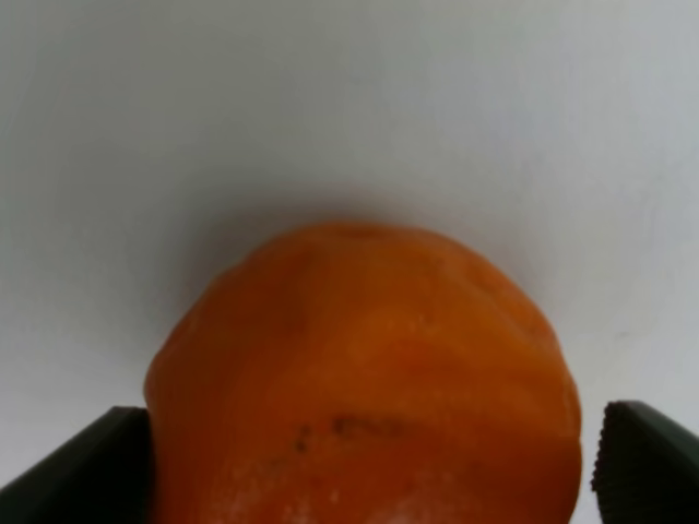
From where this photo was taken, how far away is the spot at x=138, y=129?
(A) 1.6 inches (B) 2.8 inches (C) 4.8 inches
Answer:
C
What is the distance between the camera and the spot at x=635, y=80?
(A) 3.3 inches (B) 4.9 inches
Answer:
B
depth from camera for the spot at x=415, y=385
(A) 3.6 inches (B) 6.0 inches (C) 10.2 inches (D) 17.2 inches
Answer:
A
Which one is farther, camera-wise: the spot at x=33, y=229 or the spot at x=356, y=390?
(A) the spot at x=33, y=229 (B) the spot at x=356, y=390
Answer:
A
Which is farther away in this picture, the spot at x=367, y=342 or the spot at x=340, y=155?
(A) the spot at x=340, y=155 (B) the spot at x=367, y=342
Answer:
A
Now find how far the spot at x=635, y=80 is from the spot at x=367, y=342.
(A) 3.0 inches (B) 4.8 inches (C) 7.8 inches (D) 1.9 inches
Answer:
A
